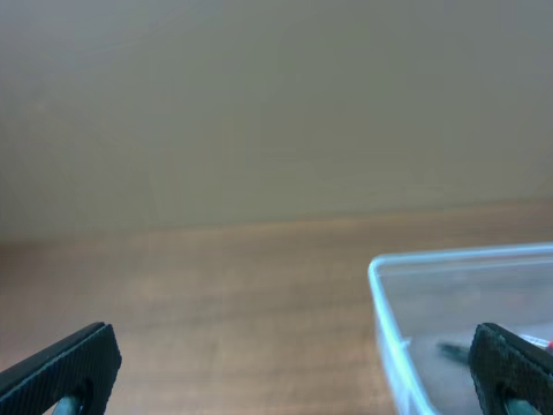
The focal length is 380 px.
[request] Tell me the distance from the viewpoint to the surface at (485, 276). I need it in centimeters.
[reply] Around 37.0 centimeters.
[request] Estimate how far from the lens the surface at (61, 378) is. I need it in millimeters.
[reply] Around 76 millimeters.
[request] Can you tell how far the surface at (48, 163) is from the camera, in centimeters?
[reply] Around 63.8 centimeters.
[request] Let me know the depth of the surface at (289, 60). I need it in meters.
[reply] Around 0.564 meters.
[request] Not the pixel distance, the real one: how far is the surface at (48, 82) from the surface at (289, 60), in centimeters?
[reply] Around 36.8 centimeters.
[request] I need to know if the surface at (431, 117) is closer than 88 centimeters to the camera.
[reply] Yes.
